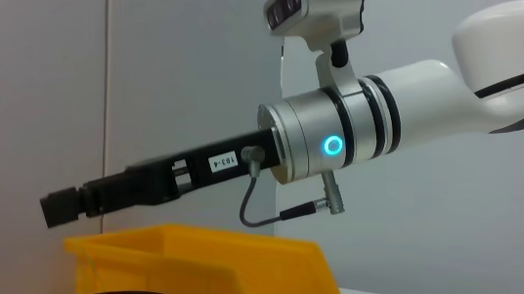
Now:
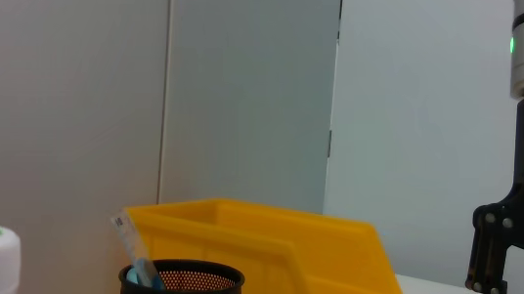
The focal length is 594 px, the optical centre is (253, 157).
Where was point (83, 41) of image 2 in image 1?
[14, 72]
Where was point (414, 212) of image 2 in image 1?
[362, 226]
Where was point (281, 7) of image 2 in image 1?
[221, 30]
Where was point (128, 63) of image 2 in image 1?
[64, 93]
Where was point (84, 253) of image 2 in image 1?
[23, 289]
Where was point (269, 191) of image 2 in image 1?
[218, 214]
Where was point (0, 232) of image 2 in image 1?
out of view
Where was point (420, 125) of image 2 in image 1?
hidden
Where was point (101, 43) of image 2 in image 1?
[33, 73]
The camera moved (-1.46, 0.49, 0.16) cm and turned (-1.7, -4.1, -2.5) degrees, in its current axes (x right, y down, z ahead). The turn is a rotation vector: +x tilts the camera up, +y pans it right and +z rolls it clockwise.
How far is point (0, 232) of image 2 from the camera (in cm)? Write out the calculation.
In image 1: out of view, so can't triangulate
Estimated depth ≈ 14.3 cm
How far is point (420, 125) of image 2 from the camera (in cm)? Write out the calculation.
In image 1: hidden, so can't triangulate
Estimated depth ≈ 89.9 cm
